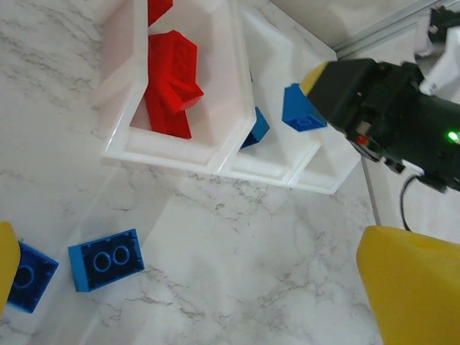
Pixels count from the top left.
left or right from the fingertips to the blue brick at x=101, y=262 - left
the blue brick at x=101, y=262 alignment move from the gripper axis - 2 inches left, 5 inches down
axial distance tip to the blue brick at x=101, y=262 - 4 inches
